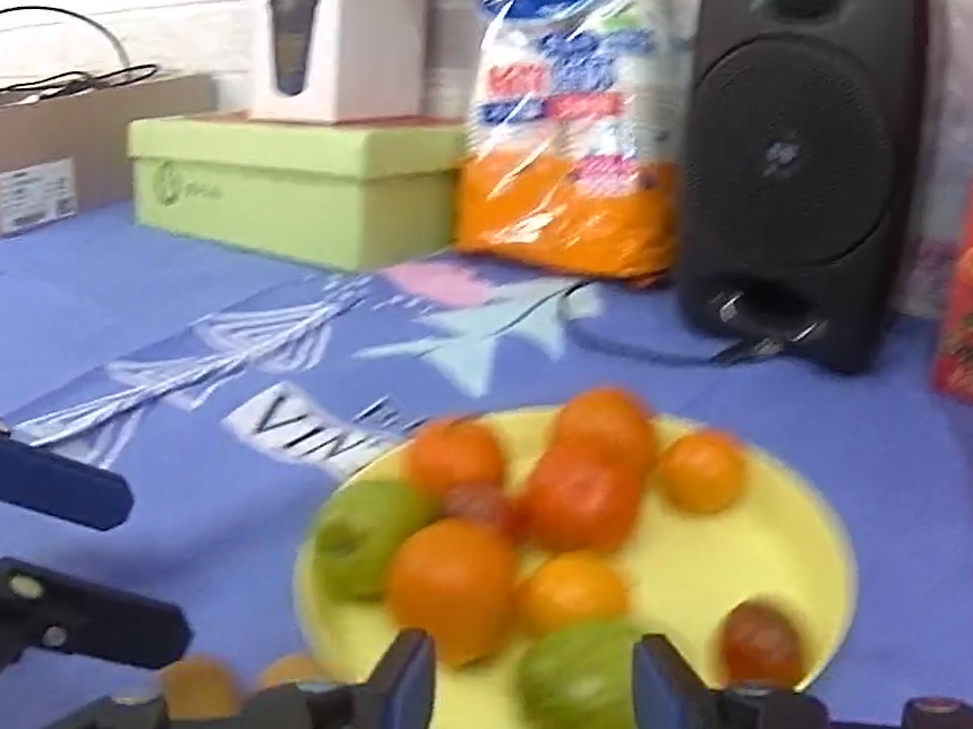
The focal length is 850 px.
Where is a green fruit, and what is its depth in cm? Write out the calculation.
Pixel: (359, 529)
Endpoints: (325, 590), (401, 481)
Span in pixels = √((401 − 325)² + (590 − 481)²) = 133 px
Real span ≈ 4.7 cm
Depth = focal length × real span ÷ span in pixels = 850 × 4.7 ÷ 133 = 30.0 cm
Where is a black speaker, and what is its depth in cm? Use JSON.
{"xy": [812, 28], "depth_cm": 38.1}
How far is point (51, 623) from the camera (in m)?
0.170
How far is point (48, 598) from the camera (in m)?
0.170
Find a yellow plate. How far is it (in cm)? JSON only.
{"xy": [781, 543], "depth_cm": 31.7}
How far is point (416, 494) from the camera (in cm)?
30.1
